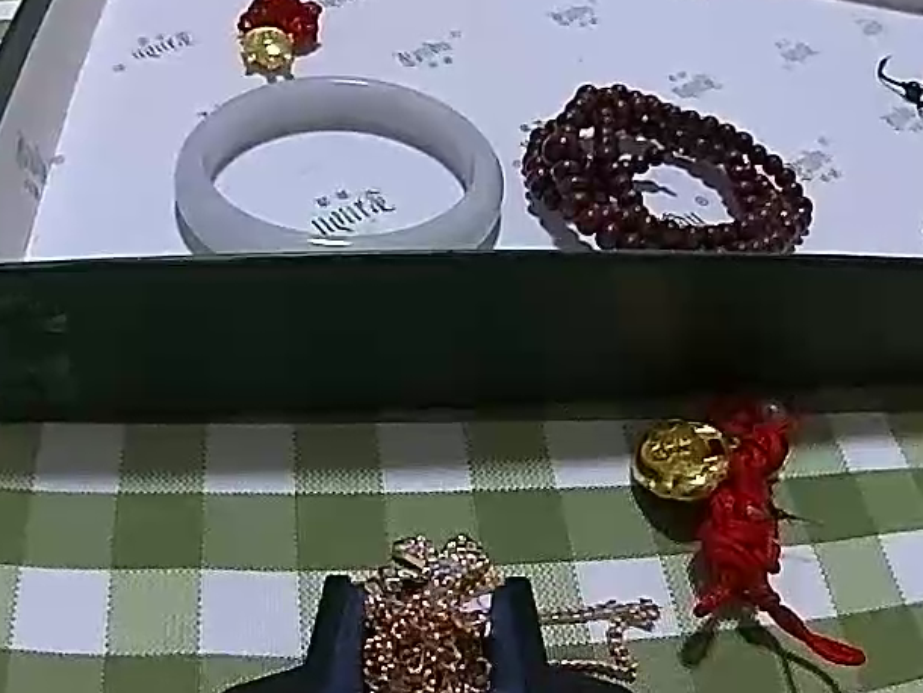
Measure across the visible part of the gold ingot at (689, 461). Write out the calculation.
Physical span ≈ 1.6 cm
Edge pixels: (634, 450), (727, 470)
Span in the image = √((727 - 634)² + (470 - 450)²) = 95 px
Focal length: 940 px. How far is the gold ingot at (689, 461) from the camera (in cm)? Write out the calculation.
Distance from the camera = focal length · physical span / span in the image = 940 · 1.6 / 95 = 15.8 cm
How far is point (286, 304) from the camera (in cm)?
13.9
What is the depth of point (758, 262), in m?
0.14
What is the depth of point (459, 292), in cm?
14.1
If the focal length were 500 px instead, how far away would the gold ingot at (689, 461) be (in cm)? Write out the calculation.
Distance from the camera = focal length · physical span / span in the image = 500 · 1.6 / 95 = 8.4 cm
